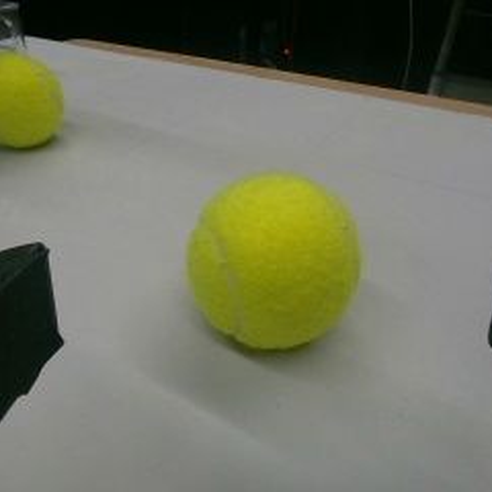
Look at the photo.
depth reading for the tennis ball at (273, 242): 5.6 in
the tennis ball at (273, 242) width: 2.4 in
